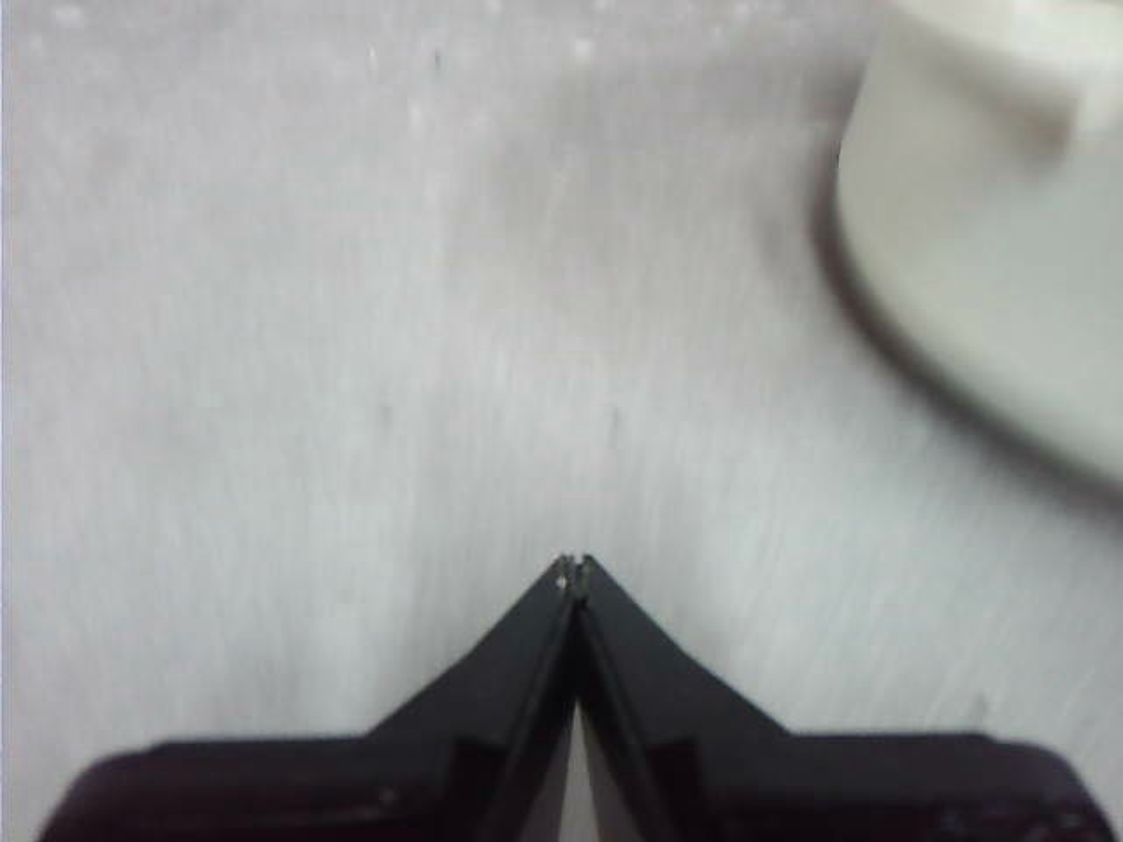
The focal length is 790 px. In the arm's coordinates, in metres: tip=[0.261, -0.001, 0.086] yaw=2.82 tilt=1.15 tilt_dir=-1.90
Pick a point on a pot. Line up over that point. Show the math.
Pot: pixel (983, 230)
Going straight down, the gripper lands at: (569, 767)
Offset right in the image ~ 0.105 m
Offset up in the image ~ 0.107 m
Image right, in the arm's axes = (cos(yaw), sin(yaw)) = (cos(2.82), sin(2.82)) = (-0.949, 0.316)
Image up, in the arm's axes = (-sin(yaw), cos(yaw)) = (-0.316, -0.949)
Move = offset right * image right + offset up * image up = 0.105 * (-0.949, 0.316) + 0.107 * (-0.316, -0.949) = (-0.133, -0.068) m
Goal = tip + move = (0.261, -0.001) + (-0.133, -0.068) = (0.128, -0.069) m
Length of the move = sqrt((-0.133)**2 + (-0.068)**2) = 0.149 m
Already lined up (within 0.02 m)? 0.149 >= 0.02, so no
